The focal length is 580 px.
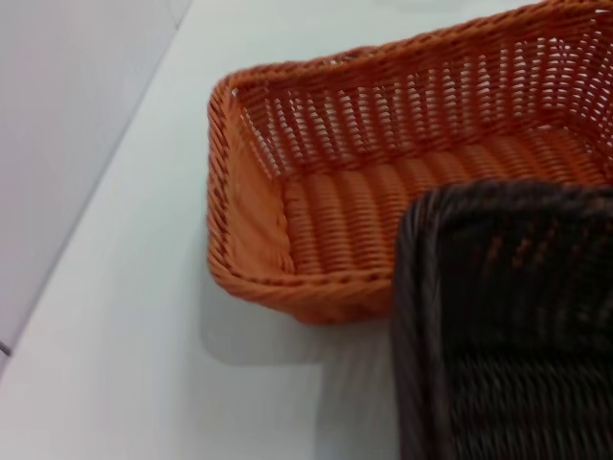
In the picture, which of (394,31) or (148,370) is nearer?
(148,370)

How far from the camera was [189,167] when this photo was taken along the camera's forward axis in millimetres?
532

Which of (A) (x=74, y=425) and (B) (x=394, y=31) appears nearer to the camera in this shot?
(A) (x=74, y=425)

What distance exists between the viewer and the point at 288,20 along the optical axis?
0.64 m

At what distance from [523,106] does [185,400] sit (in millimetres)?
341

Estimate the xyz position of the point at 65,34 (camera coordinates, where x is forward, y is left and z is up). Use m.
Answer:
(0.497, 0.197, 0.168)

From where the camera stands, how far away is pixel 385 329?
39.3 centimetres

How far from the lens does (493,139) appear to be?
0.48 metres

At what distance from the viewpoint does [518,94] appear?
1.531 feet

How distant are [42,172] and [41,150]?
0.02m

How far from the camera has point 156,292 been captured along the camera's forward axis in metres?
0.45

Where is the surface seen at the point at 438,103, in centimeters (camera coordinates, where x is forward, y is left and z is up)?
(46.9, -11.0, 10.4)

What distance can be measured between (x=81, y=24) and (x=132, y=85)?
3.38 inches

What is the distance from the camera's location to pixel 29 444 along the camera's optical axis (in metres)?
0.38

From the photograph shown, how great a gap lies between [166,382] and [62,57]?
0.948ft

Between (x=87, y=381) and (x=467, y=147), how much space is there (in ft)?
1.12

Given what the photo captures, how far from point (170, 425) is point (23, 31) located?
316 millimetres

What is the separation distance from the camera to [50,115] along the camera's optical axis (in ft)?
1.59

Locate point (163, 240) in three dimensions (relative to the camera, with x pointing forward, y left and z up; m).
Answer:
(0.480, 0.112, -0.006)

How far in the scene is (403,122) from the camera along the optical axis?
0.48 m
